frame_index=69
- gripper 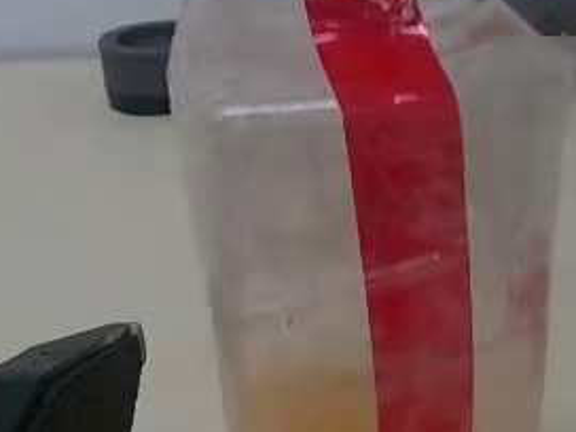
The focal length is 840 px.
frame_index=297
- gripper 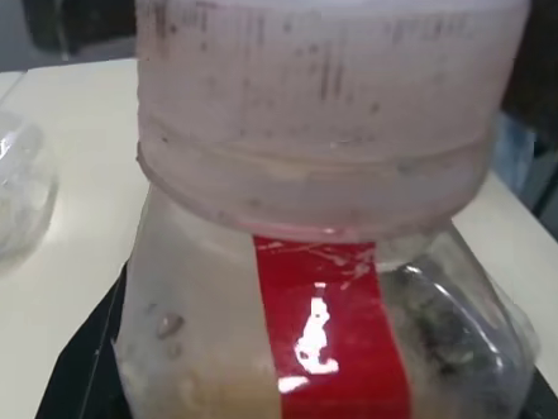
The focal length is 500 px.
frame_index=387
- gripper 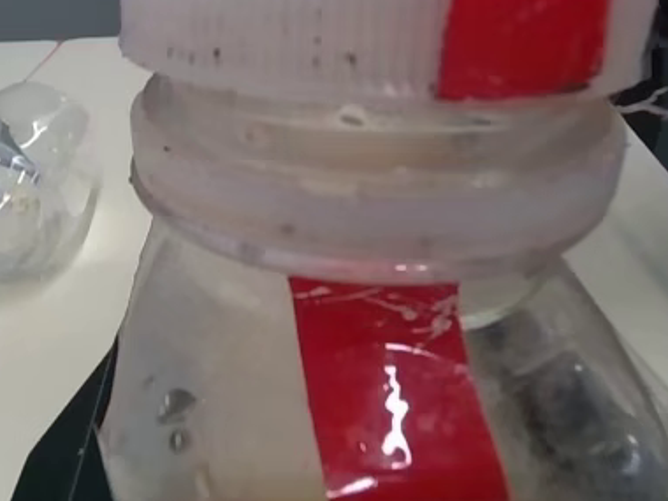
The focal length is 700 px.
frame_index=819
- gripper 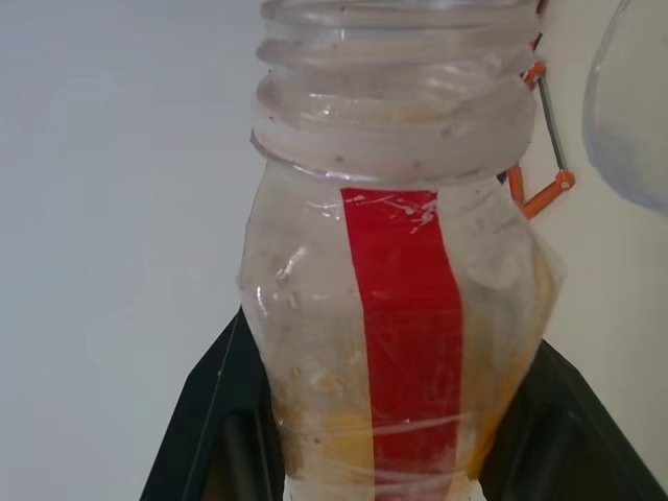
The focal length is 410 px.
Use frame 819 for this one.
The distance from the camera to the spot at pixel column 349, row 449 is 6.5 cm.
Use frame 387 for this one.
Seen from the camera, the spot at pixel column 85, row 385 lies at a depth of 6.9 cm.
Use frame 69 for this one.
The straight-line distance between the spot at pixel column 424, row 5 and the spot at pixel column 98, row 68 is 48.8 cm.
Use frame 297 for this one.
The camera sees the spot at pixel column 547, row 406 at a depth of 6.4 cm.
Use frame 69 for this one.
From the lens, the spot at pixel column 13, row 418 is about 7.1 cm away.
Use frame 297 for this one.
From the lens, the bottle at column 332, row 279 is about 5.8 cm away.
